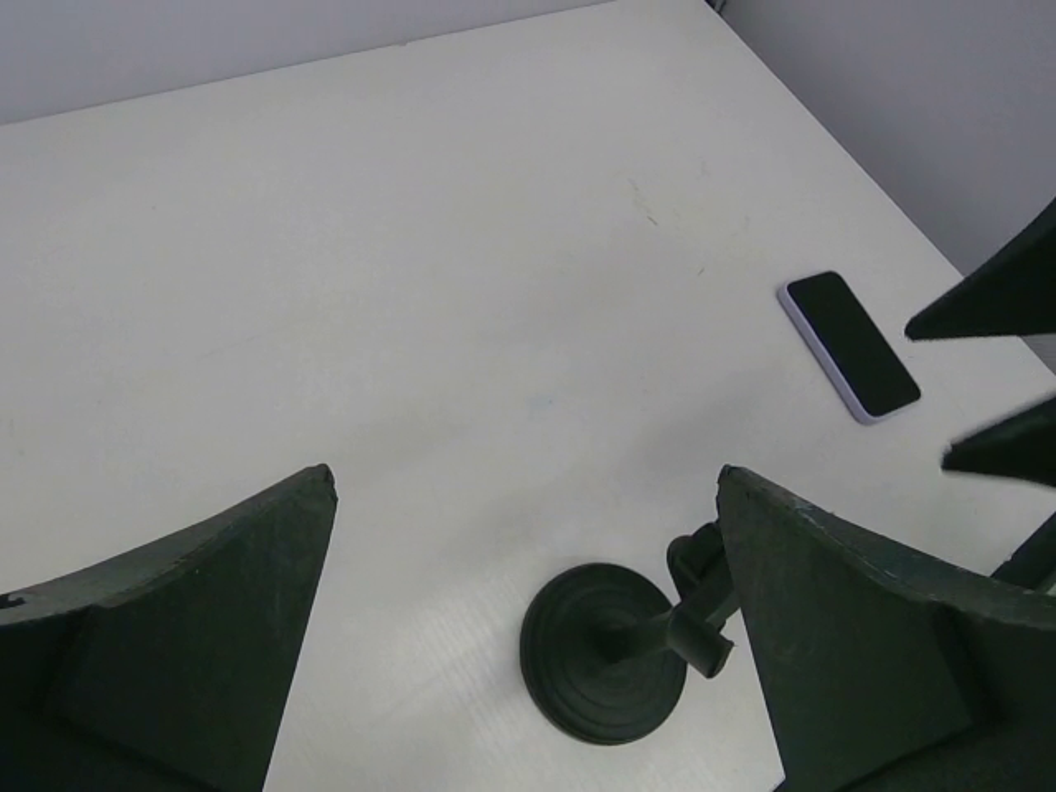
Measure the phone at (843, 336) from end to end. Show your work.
True size ~ 14.6 cm
Edges: (806, 277), (893, 413)
Size in the image = sqrt((893 - 806)**2 + (413 - 277)**2) = 161 px
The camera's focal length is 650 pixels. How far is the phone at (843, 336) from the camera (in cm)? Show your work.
Depth = focal length * true size / size in the image = 650 * 14.6 / 161 = 58.9 cm
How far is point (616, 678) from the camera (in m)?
0.409
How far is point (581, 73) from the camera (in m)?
0.678
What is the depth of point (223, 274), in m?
0.484
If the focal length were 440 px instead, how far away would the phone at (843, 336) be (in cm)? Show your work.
Depth = focal length * true size / size in the image = 440 * 14.6 / 161 = 39.9 cm
